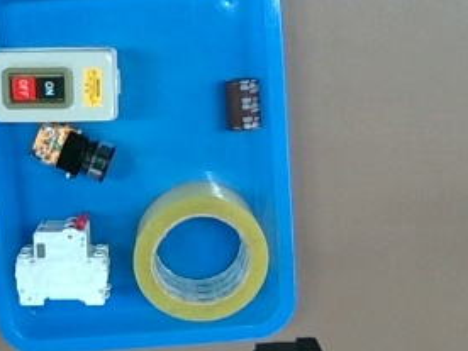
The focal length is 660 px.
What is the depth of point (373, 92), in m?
0.572
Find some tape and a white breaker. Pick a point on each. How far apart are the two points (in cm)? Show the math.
Tape: pixel (217, 297), depth ≈ 56.1 cm
White breaker: pixel (60, 268), depth ≈ 56.2 cm
Difference across the image ≈ 13.7 cm
Depth difference = 56.2 - 56.1 = 0.1 cm
Straight-line distance = √(difference across the image² + depth difference²) = √(13.7² + 0.1²) = 13.7 cm
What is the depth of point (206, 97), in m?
0.573
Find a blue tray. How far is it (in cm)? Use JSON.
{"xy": [190, 22], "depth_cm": 56.2}
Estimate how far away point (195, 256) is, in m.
0.600
